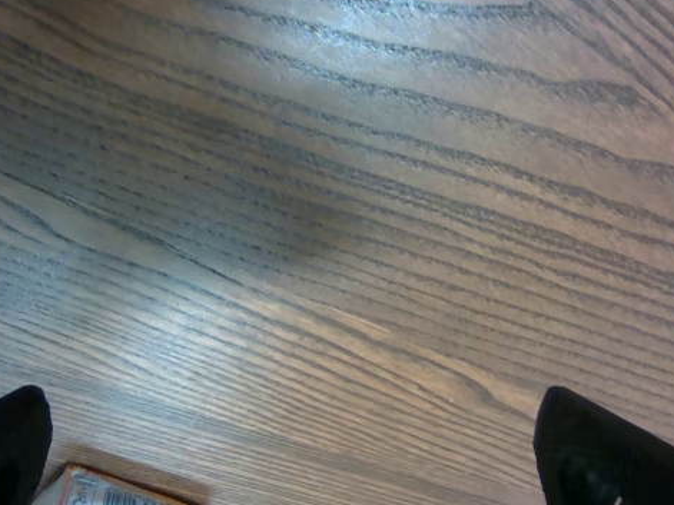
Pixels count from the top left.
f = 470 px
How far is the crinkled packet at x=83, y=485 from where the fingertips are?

0.159 m.

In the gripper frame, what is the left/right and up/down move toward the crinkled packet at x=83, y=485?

Left: 0.089 m / down: 0.113 m.

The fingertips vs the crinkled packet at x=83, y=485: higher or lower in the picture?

Higher.

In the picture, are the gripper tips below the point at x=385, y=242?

Yes.

